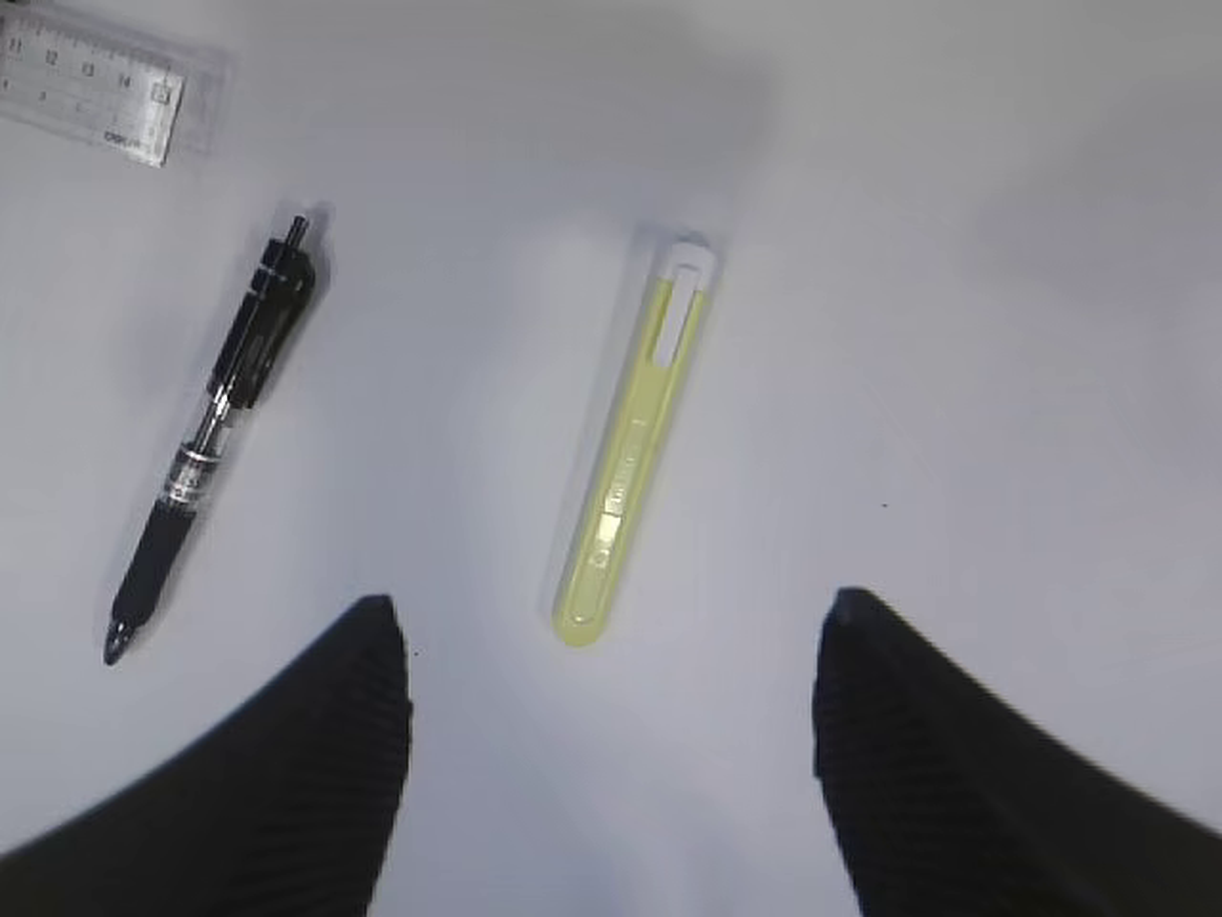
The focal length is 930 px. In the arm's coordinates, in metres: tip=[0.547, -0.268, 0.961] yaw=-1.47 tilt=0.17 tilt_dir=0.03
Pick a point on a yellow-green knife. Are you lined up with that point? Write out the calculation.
Yellow-green knife: at (634, 440)
Spot straight below the gripper: (588, 367)
Error right in the picture ≈ 0.013 m
Error up in the picture ≈ -0.020 m
Picture right, in the arm's axes = (cos(yaw), sin(yaw)) = (cos(-1.47), sin(-1.47)) = (0.101, -0.995)
Picture up, in the arm's axes = (-sin(yaw), cos(yaw)) = (0.995, 0.101)
Move = error right * picture right + error up * picture up = 0.013 * (0.101, -0.995) + (-0.020) * (0.995, 0.101) = (-0.019, -0.015) m
Goal = tip + move = (0.547, -0.268) + (-0.019, -0.015) = (0.528, -0.283) m
Distance to move = sqrt((-0.019)^2 + (-0.015)^2) = 0.024 m
Lined up (within 0.02 m)? 0.024 >= 0.02, so no
